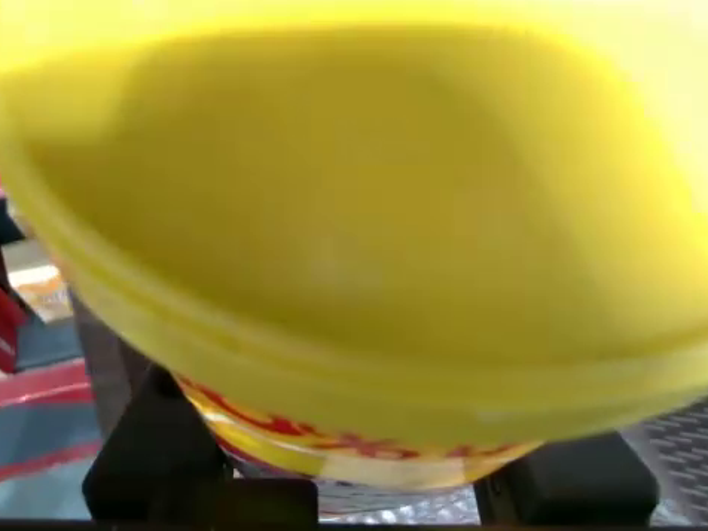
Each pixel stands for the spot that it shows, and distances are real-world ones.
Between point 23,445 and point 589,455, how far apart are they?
1.029 meters

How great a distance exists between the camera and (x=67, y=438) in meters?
0.858

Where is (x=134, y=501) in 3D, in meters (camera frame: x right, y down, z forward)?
(-0.033, 0.035, 0.070)

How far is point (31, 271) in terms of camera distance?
1.471 ft

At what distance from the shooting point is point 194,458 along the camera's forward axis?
0.074 m

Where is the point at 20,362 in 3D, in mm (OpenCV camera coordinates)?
(-377, 109, 515)

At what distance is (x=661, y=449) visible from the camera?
371mm

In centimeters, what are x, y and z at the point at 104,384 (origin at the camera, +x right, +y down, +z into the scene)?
(-12.5, 6.0, 23.3)

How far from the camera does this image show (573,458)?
8.0cm

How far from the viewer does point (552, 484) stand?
75mm

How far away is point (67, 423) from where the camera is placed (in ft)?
2.838

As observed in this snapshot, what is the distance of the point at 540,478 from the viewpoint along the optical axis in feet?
0.248

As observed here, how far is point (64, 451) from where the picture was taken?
85.0 centimetres
